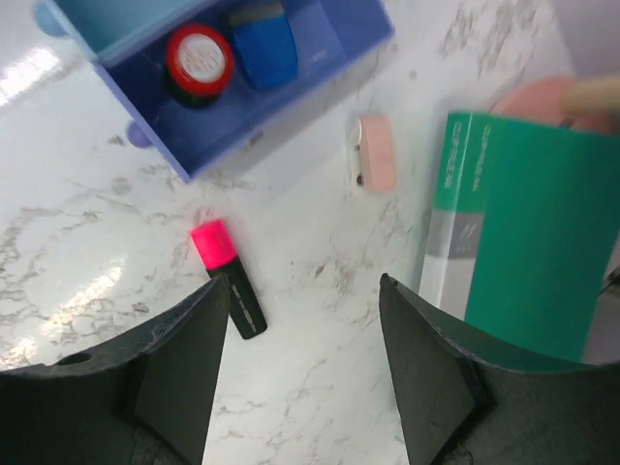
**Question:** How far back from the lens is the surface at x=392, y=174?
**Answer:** As far as I can tell, the surface at x=392, y=174 is 303 millimetres from the camera.

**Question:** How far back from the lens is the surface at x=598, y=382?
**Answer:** As far as I can tell, the surface at x=598, y=382 is 42 millimetres from the camera.

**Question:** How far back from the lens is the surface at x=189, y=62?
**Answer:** As far as I can tell, the surface at x=189, y=62 is 201 millimetres from the camera.

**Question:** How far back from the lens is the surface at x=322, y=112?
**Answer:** As far as I can tell, the surface at x=322, y=112 is 314 millimetres from the camera.

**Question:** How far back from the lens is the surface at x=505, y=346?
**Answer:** As far as I can tell, the surface at x=505, y=346 is 81 millimetres from the camera.

